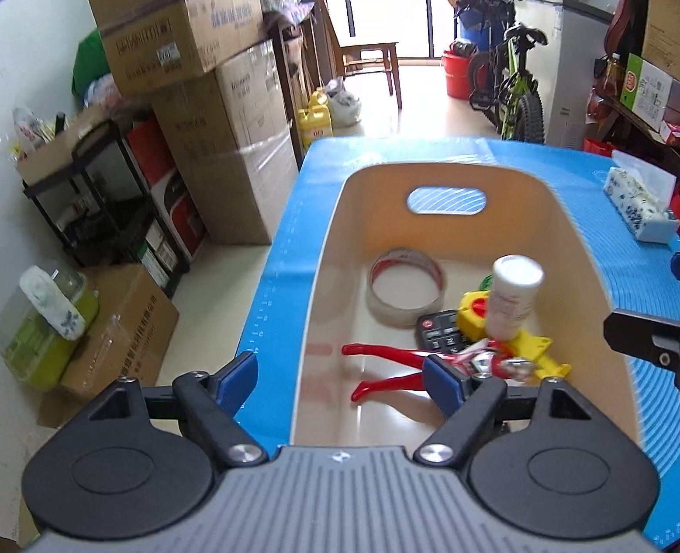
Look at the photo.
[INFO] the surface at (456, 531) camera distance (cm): 3.7
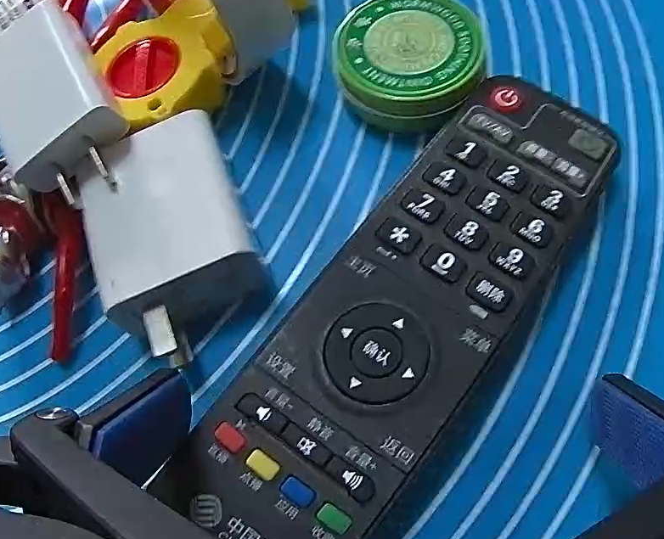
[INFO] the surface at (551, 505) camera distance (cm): 15.0
